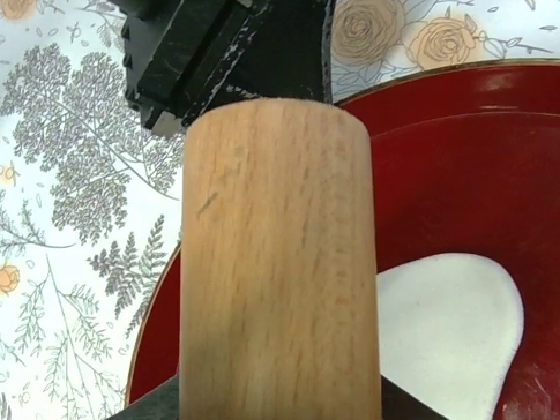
To get farther from the dough, which way should the gripper slide sideways in the camera's view, left or right? -> left
Does the dough appear somewhere other than left of the photo's centre? -> yes
Leaving out the nearer of the dough and the smooth wooden rolling pin to the camera, is the dough the one left? -> yes
